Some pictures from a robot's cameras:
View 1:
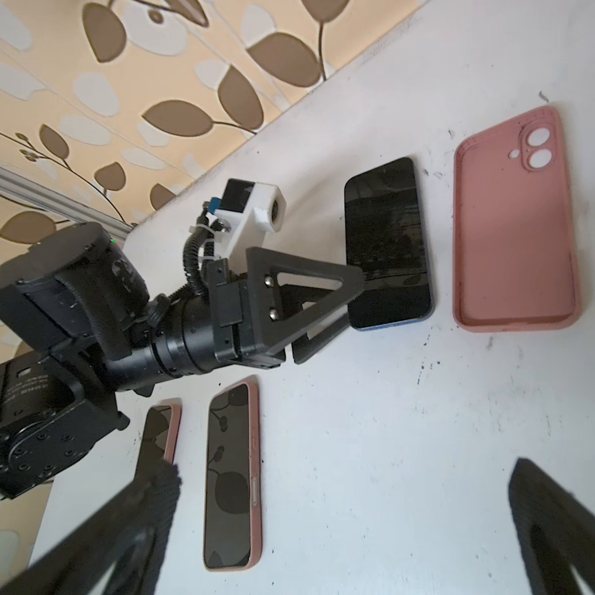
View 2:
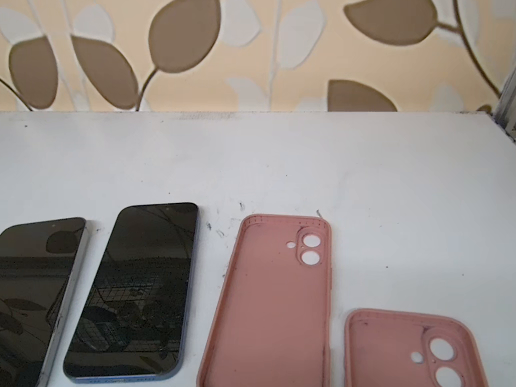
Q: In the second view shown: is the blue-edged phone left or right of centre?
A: left
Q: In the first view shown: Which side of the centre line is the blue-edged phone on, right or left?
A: right
